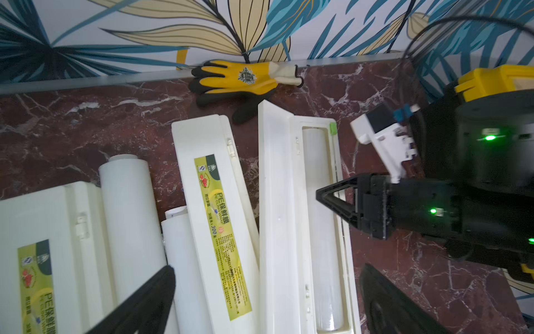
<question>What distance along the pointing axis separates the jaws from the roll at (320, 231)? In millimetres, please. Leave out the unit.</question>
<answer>167</answer>
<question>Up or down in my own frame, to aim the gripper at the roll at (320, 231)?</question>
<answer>down</answer>
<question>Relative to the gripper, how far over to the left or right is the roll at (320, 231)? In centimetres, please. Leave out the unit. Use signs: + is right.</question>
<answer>9.0</answer>
